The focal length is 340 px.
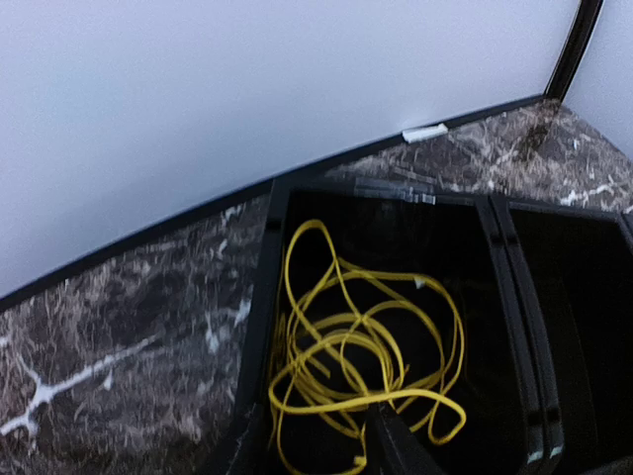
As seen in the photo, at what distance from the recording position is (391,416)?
0.08 meters

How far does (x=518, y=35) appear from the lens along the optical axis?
339 mm

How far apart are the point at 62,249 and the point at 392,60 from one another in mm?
348

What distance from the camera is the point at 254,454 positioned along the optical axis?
67 mm

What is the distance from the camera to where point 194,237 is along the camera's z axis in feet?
0.82

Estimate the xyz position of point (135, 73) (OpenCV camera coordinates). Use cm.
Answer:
(-11.3, -10.9, 18.6)

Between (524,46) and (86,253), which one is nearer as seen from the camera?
(86,253)

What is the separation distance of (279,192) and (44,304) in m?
0.21

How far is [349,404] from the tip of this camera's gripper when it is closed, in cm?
8.8

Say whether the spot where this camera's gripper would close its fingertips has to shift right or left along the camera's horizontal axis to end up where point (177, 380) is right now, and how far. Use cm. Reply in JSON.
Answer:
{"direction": "left", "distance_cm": 8.2}

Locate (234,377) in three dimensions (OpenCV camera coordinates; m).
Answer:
(-0.044, 0.083, 0.189)

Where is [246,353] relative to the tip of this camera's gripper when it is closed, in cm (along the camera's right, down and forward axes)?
(-2.6, -1.1, 2.9)

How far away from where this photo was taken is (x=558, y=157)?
331 millimetres

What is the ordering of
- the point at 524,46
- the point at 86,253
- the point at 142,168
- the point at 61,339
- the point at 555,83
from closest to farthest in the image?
the point at 61,339
the point at 142,168
the point at 86,253
the point at 524,46
the point at 555,83

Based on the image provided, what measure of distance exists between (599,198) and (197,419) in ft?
1.47

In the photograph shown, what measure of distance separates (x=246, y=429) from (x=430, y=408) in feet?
0.47

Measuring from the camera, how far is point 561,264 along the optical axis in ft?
0.67

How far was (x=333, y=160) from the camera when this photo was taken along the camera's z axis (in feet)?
1.08

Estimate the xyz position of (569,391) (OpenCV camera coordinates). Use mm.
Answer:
(183, 107, 171)

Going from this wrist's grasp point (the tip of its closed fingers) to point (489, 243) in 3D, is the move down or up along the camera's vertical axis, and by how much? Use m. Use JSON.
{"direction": "up", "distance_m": 0.051}

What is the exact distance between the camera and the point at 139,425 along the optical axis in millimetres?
166

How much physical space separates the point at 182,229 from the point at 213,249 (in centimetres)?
5.0

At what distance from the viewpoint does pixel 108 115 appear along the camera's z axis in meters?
0.19

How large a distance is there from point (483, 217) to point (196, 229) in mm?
202

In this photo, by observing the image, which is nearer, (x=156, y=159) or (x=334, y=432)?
(x=334, y=432)

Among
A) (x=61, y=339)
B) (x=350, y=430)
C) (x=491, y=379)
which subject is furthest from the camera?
(x=61, y=339)

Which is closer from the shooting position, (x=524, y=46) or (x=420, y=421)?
(x=420, y=421)
